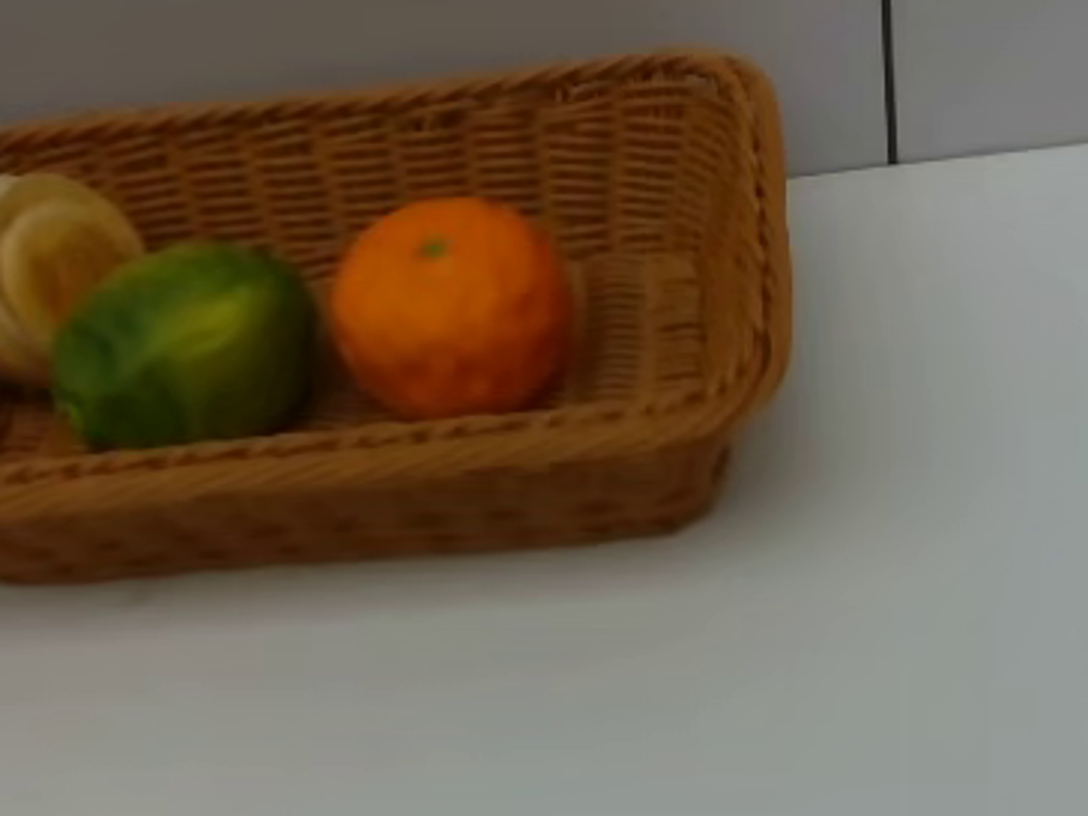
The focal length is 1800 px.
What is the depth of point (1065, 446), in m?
0.55
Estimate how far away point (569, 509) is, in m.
0.52
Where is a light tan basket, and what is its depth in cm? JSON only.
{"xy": [267, 482], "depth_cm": 47.7}
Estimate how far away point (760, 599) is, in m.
0.52
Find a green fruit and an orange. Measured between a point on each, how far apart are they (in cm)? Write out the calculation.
Green fruit: pixel (180, 342), depth ~ 52.0 cm
Orange: pixel (452, 300), depth ~ 53.5 cm
Difference across the image ~ 7.7 cm
Depth difference = 53.5 - 52.0 = 1.5 cm
Total distance = sqrt(difference across the image**2 + depth difference**2) = sqrt(7.7**2 + 1.5**2) = 7.8 cm
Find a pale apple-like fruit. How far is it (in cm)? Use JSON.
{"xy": [25, 264], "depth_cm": 54.7}
